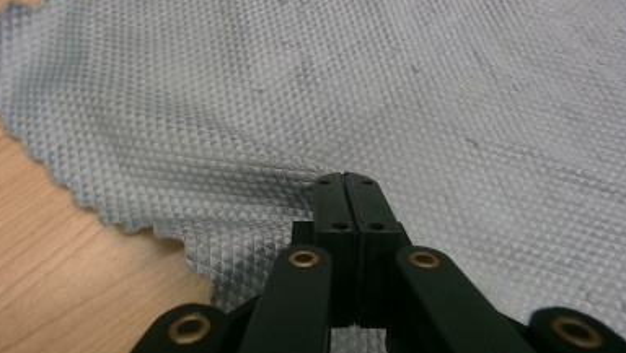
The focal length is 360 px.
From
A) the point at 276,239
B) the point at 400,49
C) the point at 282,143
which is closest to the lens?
the point at 276,239

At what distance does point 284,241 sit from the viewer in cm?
10.4

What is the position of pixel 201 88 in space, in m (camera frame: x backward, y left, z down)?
(-0.132, 0.042, -0.033)

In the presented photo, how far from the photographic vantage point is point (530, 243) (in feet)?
0.389

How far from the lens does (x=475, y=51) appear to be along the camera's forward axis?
6.38 inches

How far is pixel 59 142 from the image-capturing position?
0.113 m

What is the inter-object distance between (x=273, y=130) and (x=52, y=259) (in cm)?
9.4

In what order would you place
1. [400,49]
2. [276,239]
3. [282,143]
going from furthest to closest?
[400,49] → [282,143] → [276,239]

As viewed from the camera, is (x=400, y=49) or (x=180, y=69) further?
(x=400, y=49)

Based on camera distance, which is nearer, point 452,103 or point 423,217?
point 423,217

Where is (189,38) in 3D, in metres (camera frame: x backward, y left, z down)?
(-0.145, 0.051, -0.057)

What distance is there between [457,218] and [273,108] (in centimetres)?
7.6

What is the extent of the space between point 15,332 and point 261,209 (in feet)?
0.313

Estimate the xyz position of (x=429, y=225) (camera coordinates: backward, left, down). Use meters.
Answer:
(-0.118, -0.039, 0.016)

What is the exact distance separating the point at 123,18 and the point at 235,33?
0.153 feet

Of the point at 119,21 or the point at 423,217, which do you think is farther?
the point at 119,21

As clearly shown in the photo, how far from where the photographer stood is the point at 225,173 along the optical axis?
0.108 m

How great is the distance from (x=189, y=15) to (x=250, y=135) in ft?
0.225

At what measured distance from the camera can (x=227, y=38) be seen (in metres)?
0.147

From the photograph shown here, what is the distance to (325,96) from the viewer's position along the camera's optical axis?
13.9 cm

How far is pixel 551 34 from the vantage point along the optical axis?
0.169 meters

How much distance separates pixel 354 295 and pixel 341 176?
35 millimetres

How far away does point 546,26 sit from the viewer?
0.171m
